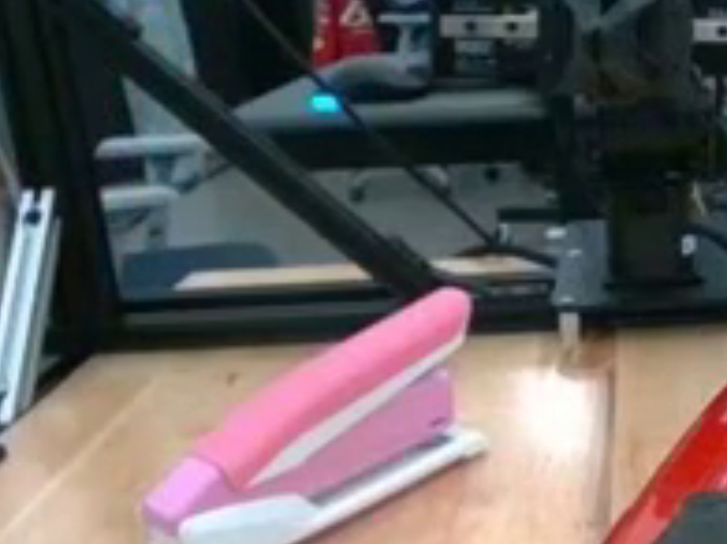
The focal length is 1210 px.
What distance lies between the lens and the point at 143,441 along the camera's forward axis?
675 mm

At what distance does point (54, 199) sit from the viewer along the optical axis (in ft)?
2.611

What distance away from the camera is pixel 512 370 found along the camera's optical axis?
70.0 cm

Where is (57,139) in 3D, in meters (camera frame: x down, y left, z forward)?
(-0.078, 0.175, 0.787)

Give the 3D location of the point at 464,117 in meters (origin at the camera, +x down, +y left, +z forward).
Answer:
(-0.159, -0.109, 1.267)

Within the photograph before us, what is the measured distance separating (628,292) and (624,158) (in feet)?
0.288

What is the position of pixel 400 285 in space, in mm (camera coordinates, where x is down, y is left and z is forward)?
(9, -27, 772)

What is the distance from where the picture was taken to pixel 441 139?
1275mm

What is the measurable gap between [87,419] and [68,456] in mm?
54

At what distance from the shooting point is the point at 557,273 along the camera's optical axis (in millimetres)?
783

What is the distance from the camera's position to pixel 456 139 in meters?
1.271

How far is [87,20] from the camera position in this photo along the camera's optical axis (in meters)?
0.764

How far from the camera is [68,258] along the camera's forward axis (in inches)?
31.79

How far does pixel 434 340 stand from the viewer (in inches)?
22.28
